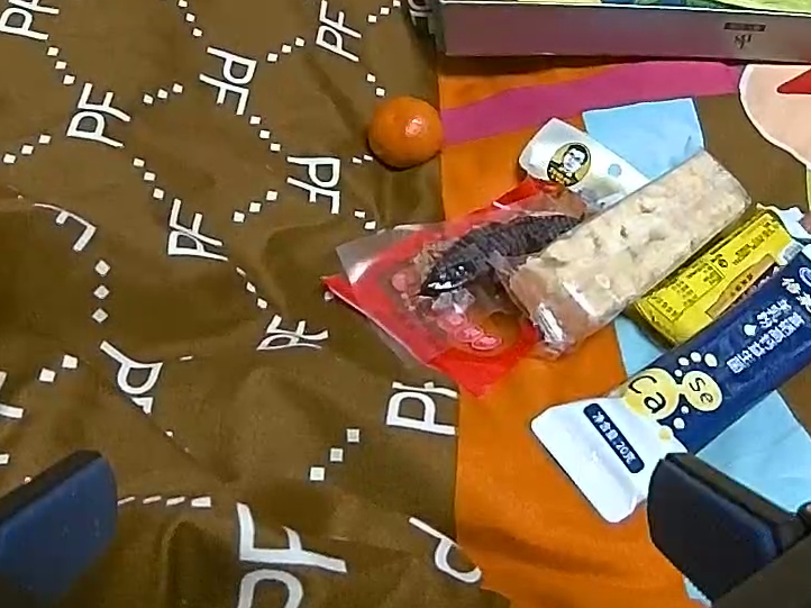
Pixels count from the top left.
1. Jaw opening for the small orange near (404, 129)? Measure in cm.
3.7 cm.
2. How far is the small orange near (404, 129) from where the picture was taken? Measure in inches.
15.9 in.
